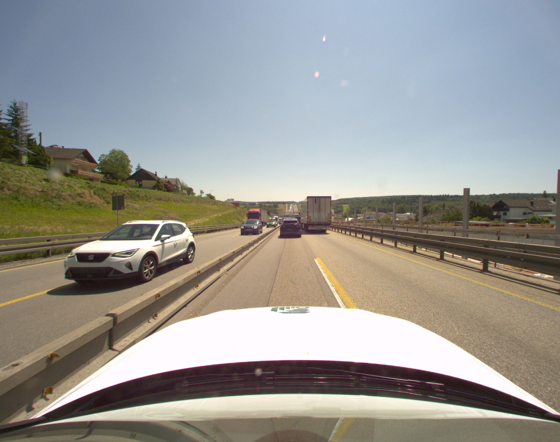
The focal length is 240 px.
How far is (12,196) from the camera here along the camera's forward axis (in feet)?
89.7

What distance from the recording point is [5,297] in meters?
5.02

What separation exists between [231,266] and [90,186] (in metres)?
52.3

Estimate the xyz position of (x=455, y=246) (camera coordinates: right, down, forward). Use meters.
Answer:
(5.90, 0.83, 7.70)

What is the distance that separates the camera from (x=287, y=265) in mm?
7749

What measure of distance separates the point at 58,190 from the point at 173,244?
39631 millimetres

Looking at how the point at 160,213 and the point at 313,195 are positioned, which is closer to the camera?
the point at 313,195

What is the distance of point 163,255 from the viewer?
680 cm

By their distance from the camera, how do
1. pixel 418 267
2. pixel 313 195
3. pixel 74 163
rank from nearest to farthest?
pixel 418 267, pixel 313 195, pixel 74 163

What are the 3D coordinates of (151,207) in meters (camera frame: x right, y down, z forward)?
(-27.94, -2.95, 52.46)

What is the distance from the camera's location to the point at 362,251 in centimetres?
1079

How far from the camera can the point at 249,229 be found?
80.8 feet

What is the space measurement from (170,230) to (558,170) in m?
14.7

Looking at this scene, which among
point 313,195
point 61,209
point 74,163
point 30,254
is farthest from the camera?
point 74,163

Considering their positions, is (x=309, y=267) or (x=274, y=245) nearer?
(x=309, y=267)

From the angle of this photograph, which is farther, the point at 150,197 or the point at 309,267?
the point at 150,197

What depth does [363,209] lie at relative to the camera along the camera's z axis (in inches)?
1332

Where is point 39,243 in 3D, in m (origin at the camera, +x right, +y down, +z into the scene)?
(-9.37, 0.86, 9.53)

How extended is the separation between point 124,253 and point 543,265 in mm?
9666

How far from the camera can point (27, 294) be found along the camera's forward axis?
518cm

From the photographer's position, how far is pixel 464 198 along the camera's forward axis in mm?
13931

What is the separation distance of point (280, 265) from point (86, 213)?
118 ft

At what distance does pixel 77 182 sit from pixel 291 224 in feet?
148
